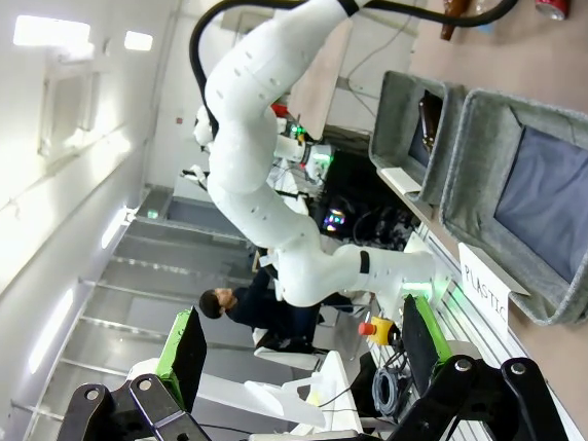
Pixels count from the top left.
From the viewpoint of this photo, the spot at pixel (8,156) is 1.983m away.
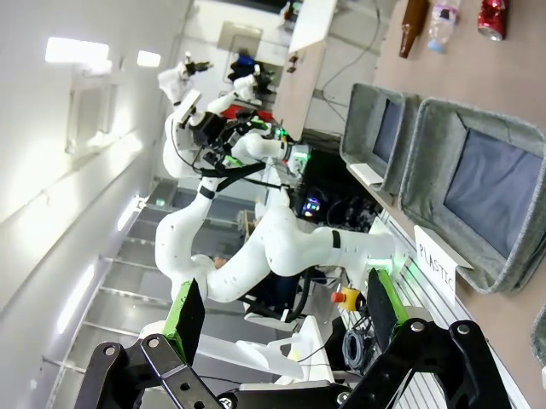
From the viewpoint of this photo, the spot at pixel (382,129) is 0.813m away.
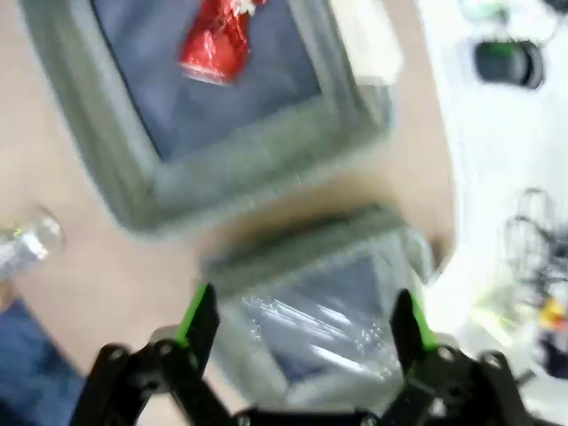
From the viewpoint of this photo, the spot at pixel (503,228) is 0.538m away.
